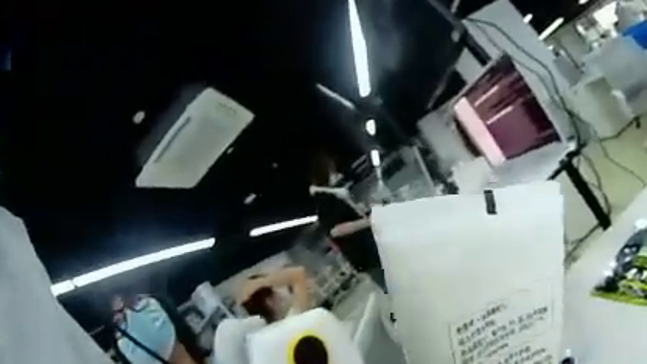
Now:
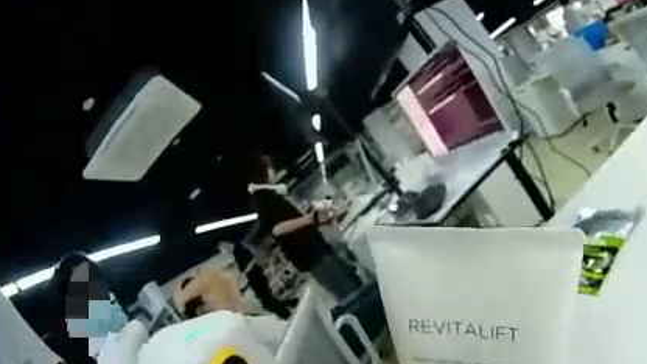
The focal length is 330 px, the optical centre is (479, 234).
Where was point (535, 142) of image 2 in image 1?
[591, 150]
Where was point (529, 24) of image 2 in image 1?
[577, 22]
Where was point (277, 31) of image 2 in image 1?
[326, 43]
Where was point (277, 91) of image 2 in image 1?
[330, 99]
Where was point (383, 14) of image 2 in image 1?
[432, 26]
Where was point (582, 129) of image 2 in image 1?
[636, 131]
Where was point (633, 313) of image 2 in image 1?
out of view
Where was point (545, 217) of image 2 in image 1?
[602, 224]
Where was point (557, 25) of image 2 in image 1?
[605, 23]
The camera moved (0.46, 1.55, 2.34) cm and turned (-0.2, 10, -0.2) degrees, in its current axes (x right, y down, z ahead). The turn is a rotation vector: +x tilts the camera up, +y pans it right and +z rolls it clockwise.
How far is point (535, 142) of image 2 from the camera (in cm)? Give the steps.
In image 1: (591, 150)
Lens distortion: too large to triangulate
Estimated depth: about 379.1 cm
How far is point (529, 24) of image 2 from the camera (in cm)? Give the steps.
In image 1: (577, 22)
Lens distortion: too large to triangulate
Estimated depth: about 458.0 cm
